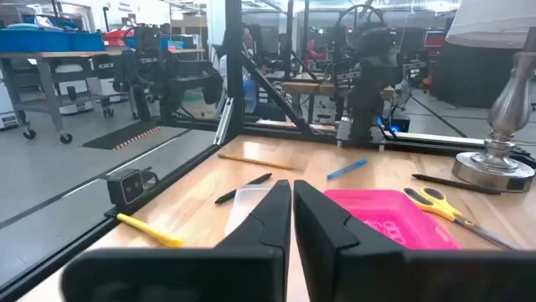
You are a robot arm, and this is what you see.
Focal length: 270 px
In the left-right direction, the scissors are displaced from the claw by 27 centimeters to the right.
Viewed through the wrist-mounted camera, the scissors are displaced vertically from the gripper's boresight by 18 centimeters down.
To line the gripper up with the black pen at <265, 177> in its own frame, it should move 2 centimeters to the left and 18 centimeters down.
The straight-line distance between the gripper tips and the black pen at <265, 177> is 43 centimeters.
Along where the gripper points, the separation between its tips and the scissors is 31 centimeters.
